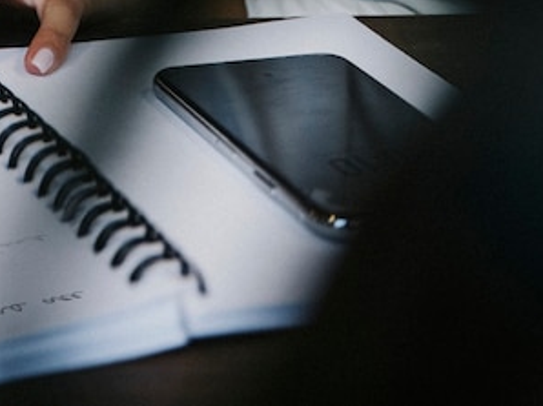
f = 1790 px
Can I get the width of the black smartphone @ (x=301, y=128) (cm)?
about 6 centimeters
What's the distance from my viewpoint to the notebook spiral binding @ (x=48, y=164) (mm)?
about 652 millimeters
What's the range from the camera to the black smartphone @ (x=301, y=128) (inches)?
about 26 inches
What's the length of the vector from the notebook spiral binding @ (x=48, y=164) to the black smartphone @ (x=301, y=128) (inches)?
about 4 inches
